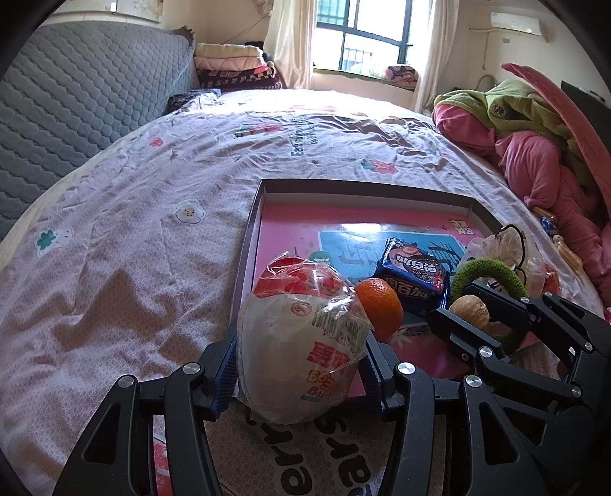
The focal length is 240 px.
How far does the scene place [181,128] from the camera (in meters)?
0.46

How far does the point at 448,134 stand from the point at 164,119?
1.02 metres

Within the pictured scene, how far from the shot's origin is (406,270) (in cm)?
15.7

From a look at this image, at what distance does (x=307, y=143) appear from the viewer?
0.41 meters

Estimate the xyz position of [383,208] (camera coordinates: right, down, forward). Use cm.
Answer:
(9.9, -6.4, 27.0)

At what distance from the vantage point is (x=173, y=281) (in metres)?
0.17

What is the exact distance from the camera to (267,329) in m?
0.08

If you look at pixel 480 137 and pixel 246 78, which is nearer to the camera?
pixel 480 137

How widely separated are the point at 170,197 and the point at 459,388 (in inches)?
12.18

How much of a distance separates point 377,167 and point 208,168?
27.4cm

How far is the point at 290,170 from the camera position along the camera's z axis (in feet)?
1.08

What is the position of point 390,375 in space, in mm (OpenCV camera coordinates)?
(32, 41, 73)

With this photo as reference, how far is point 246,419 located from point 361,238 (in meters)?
0.19

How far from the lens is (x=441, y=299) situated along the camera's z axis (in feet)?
0.47

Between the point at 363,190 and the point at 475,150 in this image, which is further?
the point at 475,150

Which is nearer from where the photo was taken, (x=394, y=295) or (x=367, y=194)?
(x=394, y=295)

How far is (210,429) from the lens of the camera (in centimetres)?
9.8

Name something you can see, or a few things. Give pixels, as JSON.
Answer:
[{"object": "shallow pink-floored cardboard tray", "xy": [263, 198]}]
